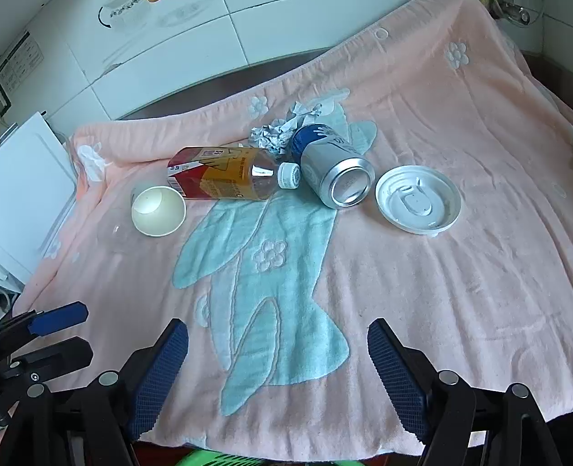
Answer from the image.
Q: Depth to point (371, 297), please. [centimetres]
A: 23.1 centimetres
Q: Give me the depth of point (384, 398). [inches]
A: 6.6 inches
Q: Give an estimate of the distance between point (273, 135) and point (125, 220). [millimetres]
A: 280 millimetres
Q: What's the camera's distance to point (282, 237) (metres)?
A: 0.303 metres
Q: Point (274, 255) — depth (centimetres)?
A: 29.1 centimetres
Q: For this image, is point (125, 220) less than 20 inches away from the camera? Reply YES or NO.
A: YES
